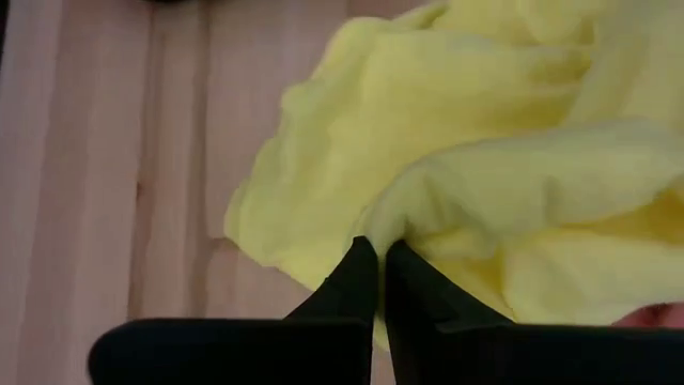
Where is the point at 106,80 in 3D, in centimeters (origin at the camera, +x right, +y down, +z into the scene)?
(-20.6, -10.0, 29.5)

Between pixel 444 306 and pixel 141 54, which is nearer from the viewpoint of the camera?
pixel 444 306

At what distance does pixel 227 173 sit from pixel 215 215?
0.033m

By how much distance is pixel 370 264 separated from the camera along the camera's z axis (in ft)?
0.276

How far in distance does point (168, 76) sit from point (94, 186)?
109 mm

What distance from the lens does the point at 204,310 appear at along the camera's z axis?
25.6cm

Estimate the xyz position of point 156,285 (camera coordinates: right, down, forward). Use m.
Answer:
(-0.144, 0.068, 0.263)

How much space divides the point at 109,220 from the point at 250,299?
134mm

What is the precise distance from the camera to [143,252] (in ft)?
0.880

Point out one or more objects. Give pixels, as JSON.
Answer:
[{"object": "yellow T-shirt", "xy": [398, 218]}]

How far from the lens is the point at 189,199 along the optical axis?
0.886 ft

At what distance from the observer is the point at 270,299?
25.1 centimetres

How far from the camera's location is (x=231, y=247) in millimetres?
260

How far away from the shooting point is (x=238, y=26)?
28.7 cm

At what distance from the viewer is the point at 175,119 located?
28.2 centimetres

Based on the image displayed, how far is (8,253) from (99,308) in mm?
97

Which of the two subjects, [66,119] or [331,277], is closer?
[331,277]
